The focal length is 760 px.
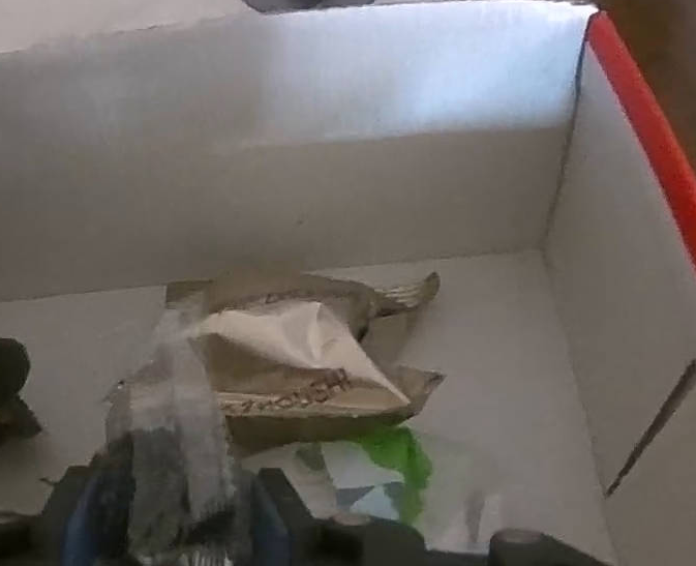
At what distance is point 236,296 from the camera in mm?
235

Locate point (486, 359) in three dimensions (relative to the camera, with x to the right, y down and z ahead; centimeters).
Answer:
(4.8, 2.6, 26.2)

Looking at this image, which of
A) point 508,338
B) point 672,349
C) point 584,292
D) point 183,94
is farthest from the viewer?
point 508,338

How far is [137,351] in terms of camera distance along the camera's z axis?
264 mm

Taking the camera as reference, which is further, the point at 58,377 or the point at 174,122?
the point at 58,377

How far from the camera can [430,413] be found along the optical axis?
0.249 metres

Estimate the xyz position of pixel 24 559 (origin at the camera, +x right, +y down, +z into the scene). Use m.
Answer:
(-0.040, 0.036, 0.087)

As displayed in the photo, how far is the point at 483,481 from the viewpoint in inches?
9.21

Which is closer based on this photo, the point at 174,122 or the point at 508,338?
the point at 174,122

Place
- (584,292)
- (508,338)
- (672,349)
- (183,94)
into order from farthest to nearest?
(508,338) → (584,292) → (183,94) → (672,349)

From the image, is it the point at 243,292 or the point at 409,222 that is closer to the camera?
the point at 243,292

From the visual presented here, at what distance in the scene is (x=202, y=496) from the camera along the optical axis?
0.117 m

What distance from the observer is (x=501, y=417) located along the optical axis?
24.9 cm

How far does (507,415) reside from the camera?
25.0 cm

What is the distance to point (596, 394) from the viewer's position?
238mm

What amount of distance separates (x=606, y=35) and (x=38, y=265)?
0.684ft

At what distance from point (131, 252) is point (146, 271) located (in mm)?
11

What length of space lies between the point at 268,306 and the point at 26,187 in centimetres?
9.4

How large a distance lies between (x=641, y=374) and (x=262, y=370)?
106mm

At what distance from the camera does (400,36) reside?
0.704ft

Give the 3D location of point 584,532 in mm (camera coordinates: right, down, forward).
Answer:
(77, 76, 225)

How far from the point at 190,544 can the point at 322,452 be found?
8.0cm
